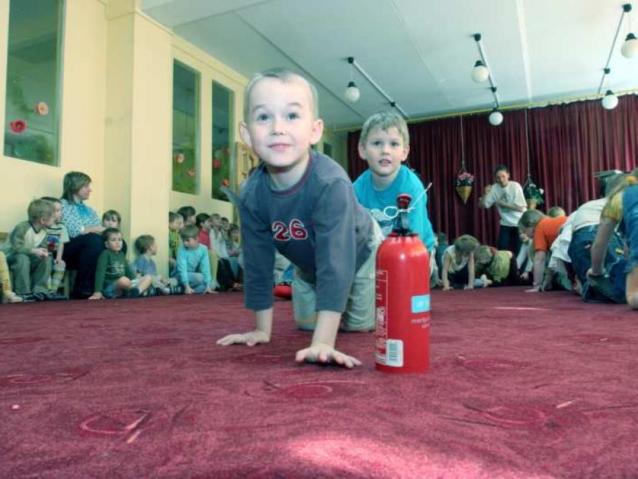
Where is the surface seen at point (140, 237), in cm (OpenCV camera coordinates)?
(-163, -2, 457)

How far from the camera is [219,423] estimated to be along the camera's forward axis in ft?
2.16

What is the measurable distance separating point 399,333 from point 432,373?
103 millimetres

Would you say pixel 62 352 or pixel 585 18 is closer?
pixel 62 352

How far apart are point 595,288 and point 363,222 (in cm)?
199

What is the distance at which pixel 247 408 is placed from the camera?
0.73m

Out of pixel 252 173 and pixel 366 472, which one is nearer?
pixel 366 472

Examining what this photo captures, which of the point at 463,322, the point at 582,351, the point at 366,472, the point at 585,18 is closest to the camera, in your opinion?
the point at 366,472

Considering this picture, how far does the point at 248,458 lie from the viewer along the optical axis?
1.78 ft

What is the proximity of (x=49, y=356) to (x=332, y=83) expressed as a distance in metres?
6.27

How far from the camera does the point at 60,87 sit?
4378 mm

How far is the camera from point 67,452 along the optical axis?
1.85 ft

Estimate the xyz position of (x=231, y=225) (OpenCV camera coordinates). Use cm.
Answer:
(-104, -17, 596)

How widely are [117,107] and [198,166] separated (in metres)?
1.38

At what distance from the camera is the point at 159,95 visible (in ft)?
16.3

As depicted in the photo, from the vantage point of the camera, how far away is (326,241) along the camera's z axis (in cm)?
115

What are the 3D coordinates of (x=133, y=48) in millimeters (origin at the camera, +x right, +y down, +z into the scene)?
(-1736, -1785, 4672)

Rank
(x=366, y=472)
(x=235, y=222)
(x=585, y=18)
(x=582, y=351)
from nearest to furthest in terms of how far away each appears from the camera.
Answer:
1. (x=366, y=472)
2. (x=582, y=351)
3. (x=585, y=18)
4. (x=235, y=222)

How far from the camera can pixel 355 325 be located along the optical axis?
1652 millimetres

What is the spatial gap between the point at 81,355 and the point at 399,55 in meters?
5.66

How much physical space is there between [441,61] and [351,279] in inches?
225

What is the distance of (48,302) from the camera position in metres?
3.36
